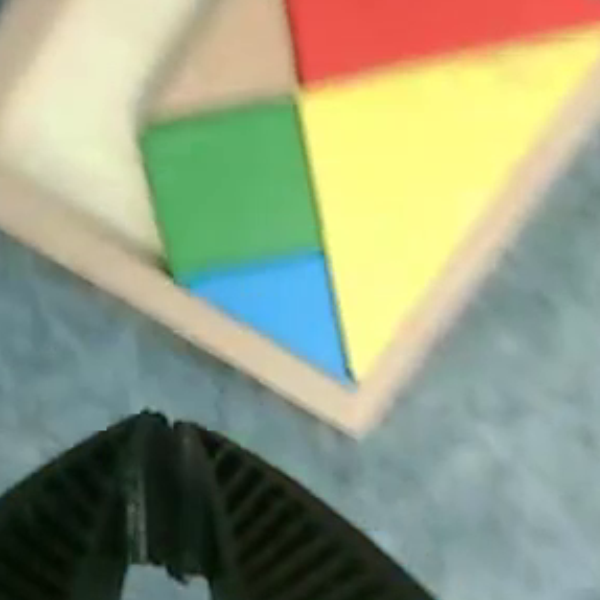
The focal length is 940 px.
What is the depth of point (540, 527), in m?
0.238
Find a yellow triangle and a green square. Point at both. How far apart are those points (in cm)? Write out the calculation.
Yellow triangle: at (458, 170), depth ≈ 20.8 cm
Green square: at (228, 189), depth ≈ 20.9 cm
Gap in the image plane ≈ 5.1 cm
Depth gap = 20.9 - 20.8 = 0.1 cm
Distance = √(gap in the image plane² + depth gap²) = √(5.1² + 0.1²) = 5.1 cm
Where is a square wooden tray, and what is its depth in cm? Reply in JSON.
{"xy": [101, 34], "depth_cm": 20.7}
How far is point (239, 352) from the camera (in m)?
0.221
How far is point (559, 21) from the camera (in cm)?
19.9
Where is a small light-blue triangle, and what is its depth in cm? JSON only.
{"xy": [281, 304], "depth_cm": 21.7}
